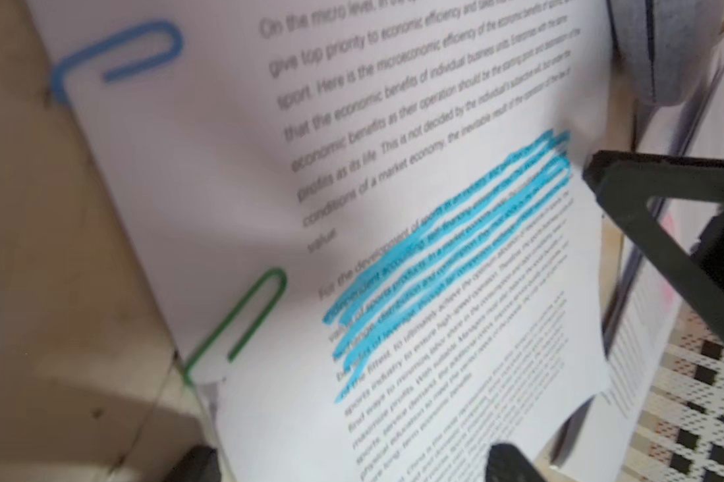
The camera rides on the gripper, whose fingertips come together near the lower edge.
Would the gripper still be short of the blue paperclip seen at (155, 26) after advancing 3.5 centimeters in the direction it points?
no
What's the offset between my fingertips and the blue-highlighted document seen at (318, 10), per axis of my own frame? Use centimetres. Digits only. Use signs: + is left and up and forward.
(0.7, 8.3, 3.8)
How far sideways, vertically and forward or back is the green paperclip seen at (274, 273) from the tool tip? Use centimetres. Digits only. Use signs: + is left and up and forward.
(1.7, 3.2, 2.2)
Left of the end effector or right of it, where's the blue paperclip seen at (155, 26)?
left
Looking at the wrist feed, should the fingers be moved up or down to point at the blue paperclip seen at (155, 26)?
up
